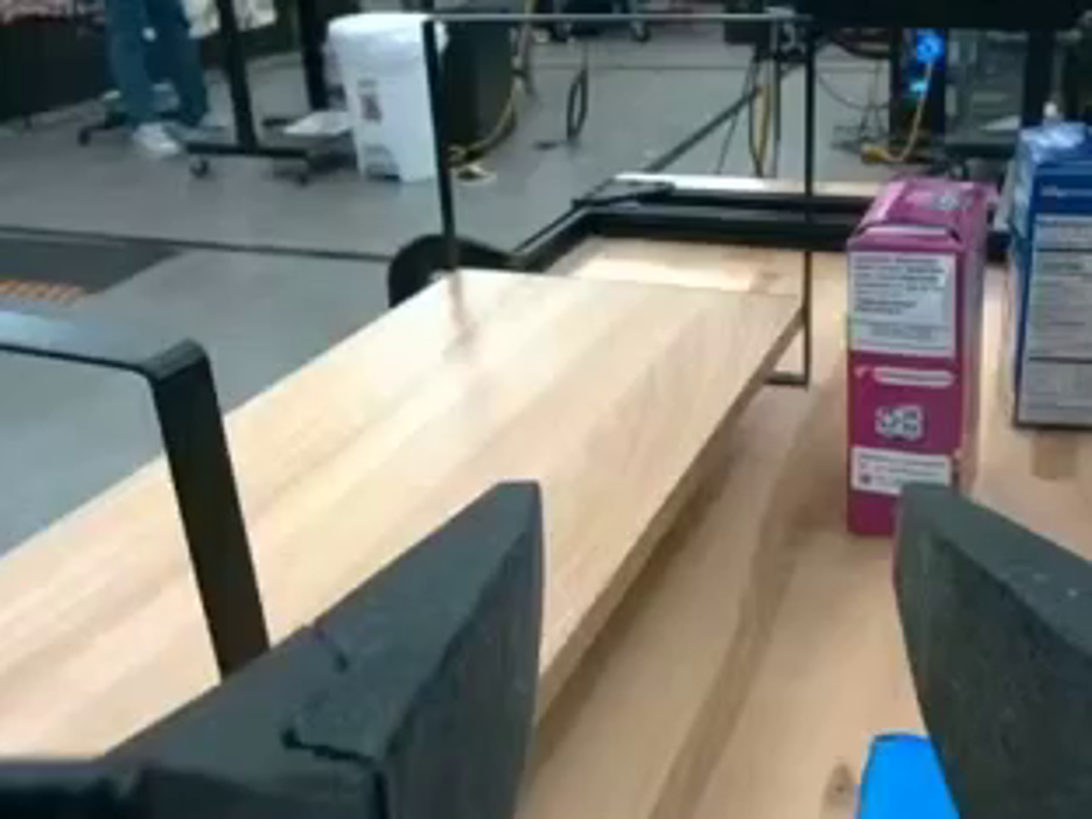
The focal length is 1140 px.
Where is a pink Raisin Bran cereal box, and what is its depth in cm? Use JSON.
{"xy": [915, 246], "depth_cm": 39.0}
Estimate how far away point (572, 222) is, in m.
0.80
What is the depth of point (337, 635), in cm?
7.3
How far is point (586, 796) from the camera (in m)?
0.32
